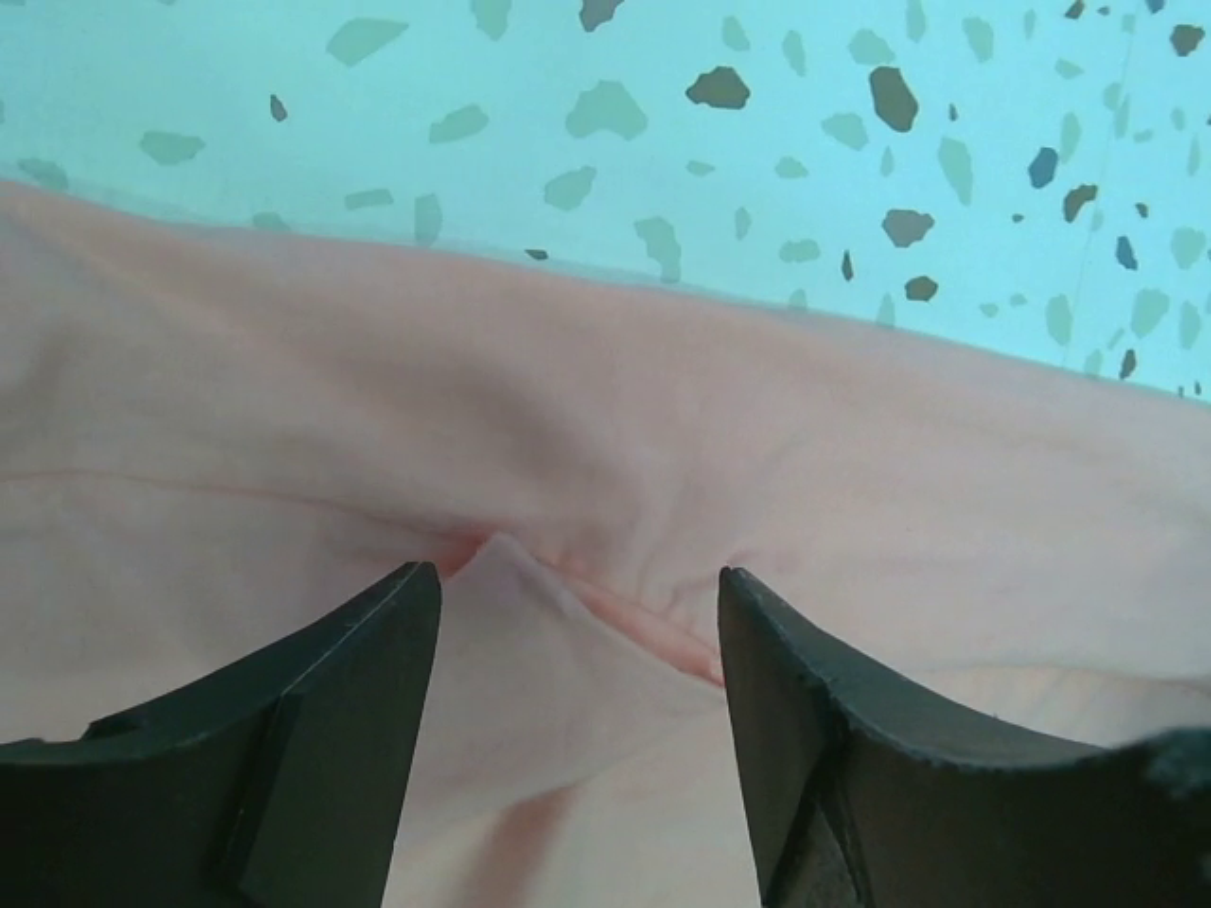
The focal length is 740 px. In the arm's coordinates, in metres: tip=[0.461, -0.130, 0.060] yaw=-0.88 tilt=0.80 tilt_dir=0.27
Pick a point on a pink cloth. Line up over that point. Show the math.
Pink cloth: pixel (254, 420)
Where the gripper would land: (512, 531)
Offset right in the image ~ -0.060 m
Offset up in the image ~ 0.030 m
Image right, in the arm's axes = (cos(yaw), sin(yaw)) = (cos(-0.88), sin(-0.88)) = (0.637, -0.771)
Image up, in the arm's axes = (-sin(yaw), cos(yaw)) = (0.771, 0.637)
Move = offset right * image right + offset up * image up = -0.060 * (0.637, -0.771) + 0.030 * (0.771, 0.637) = (-0.015, 0.065) m
Goal = tip + move = (0.461, -0.130) + (-0.015, 0.065) = (0.446, -0.065) m
Distance to move = sqrt((-0.015)**2 + 0.065**2) = 0.067 m
Lined up before the move (within 0.02 m)? 0.067 >= 0.02, so no
